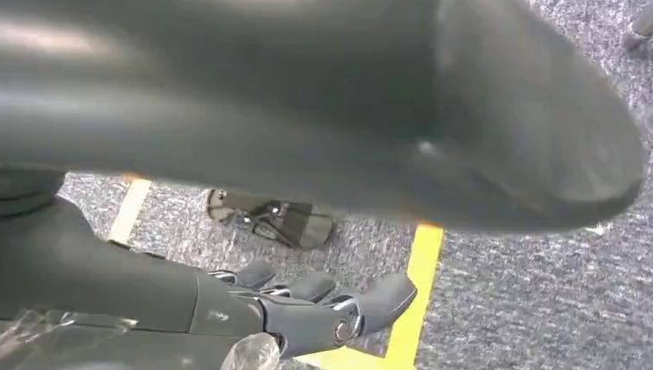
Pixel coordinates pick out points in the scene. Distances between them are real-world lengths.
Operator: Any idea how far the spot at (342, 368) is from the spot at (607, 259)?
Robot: 343 mm
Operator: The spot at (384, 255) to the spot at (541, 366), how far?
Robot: 217 mm
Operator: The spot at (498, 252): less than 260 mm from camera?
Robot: no
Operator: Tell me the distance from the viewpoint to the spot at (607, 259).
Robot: 454 mm
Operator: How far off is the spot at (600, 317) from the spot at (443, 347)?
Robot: 180 mm
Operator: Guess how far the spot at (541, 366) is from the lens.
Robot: 440 mm
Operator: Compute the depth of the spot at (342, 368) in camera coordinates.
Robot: 472 mm
